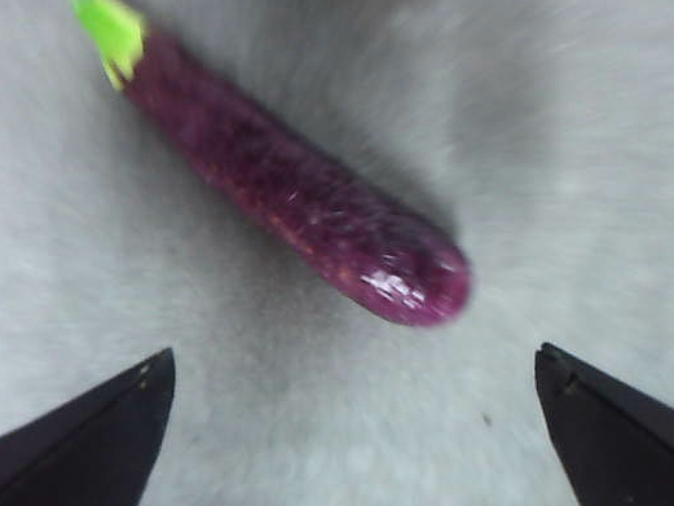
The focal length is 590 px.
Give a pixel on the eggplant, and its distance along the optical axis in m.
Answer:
(298, 201), 0.215 m

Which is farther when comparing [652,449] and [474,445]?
[474,445]

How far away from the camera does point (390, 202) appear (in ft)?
0.74

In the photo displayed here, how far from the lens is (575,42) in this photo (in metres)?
0.26

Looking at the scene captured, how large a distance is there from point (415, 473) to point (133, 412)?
0.17 metres

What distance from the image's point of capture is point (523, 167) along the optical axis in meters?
0.26

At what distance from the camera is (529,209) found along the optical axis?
0.26 m

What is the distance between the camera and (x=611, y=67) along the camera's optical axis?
0.26 meters

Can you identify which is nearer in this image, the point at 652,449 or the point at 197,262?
the point at 652,449

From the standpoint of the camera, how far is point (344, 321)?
24.9 centimetres

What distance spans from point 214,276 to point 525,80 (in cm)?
15.9

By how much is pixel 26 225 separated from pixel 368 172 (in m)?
0.14

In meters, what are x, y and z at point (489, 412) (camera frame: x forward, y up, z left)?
(0.255, -0.069, -0.067)

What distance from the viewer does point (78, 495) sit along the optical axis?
0.311ft

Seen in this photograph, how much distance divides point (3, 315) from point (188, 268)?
0.234 ft

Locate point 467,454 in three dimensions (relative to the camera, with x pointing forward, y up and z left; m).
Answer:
(0.254, -0.087, -0.057)

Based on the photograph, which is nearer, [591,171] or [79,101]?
[79,101]

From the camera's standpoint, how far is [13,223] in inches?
9.20
